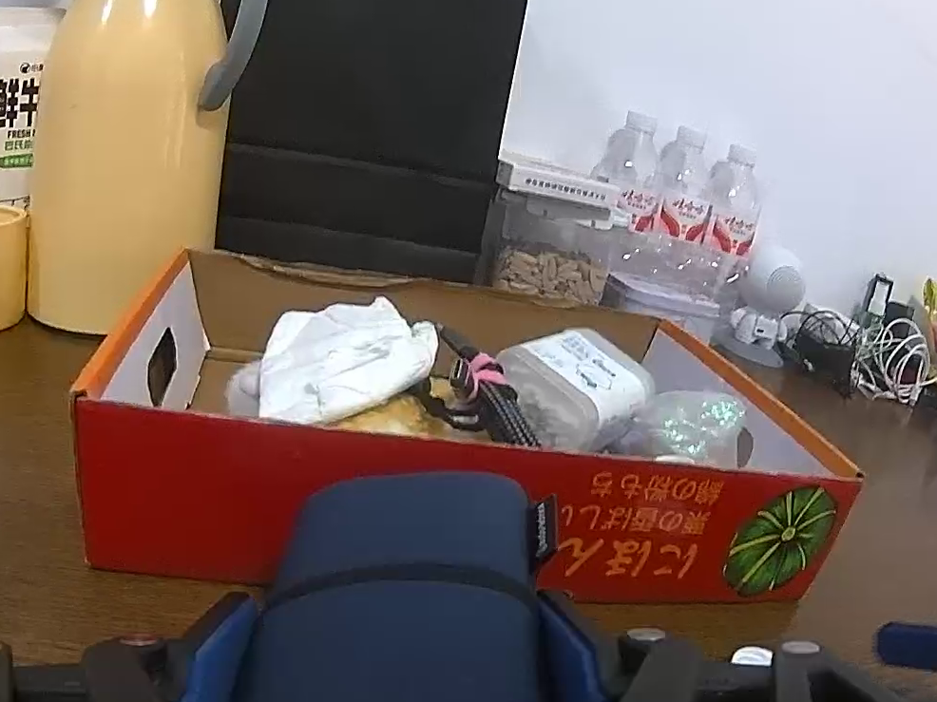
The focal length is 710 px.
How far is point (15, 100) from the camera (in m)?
0.444
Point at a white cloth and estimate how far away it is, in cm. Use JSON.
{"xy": [333, 363], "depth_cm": 28.6}
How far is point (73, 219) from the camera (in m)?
0.415
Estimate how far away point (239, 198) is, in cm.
56.3
